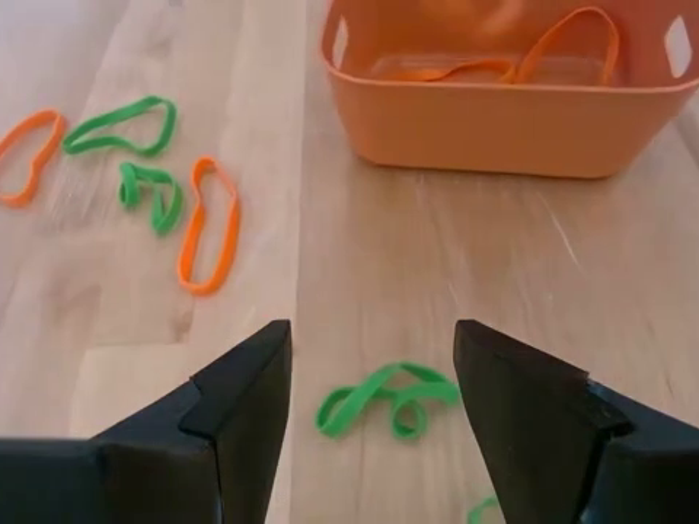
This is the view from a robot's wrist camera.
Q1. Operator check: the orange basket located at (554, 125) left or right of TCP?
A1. Right.

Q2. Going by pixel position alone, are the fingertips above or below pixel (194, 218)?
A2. Below.

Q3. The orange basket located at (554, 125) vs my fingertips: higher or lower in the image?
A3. Higher.

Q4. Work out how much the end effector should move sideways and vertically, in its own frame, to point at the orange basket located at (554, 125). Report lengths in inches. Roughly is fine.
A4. Right by 3 in, then up by 2 in.

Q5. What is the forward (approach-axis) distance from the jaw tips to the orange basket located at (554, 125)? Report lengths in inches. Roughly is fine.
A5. Approx. 4 in.

